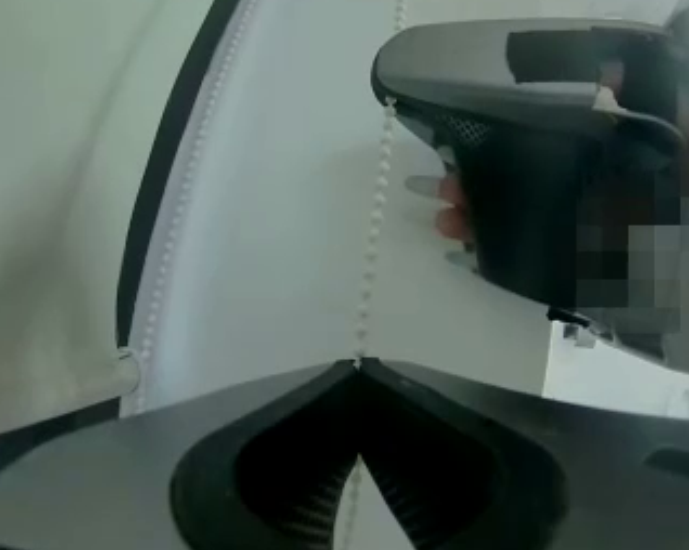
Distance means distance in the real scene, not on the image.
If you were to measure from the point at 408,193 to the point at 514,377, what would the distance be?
110 mm

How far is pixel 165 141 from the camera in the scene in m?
0.172

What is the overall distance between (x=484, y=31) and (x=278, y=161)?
132 mm

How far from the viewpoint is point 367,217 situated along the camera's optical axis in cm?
17.2

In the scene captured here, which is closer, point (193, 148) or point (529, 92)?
point (529, 92)

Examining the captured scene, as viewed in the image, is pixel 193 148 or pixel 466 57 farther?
pixel 193 148

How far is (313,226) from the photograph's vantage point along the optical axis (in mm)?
175

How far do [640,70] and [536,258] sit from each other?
0.077 m

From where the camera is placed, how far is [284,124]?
0.586 ft

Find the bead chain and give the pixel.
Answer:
[367, 265]

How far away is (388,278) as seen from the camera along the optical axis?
0.549 ft

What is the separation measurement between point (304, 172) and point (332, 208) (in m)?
0.028

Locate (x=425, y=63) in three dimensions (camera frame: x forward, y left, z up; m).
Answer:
(0.086, -0.026, 0.065)

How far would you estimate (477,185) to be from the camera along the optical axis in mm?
114

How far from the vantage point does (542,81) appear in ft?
0.228

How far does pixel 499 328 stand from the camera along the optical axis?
158 millimetres

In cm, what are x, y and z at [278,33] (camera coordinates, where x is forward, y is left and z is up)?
(18.2, 4.7, 16.4)

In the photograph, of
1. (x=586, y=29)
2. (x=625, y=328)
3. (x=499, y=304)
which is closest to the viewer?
(x=586, y=29)
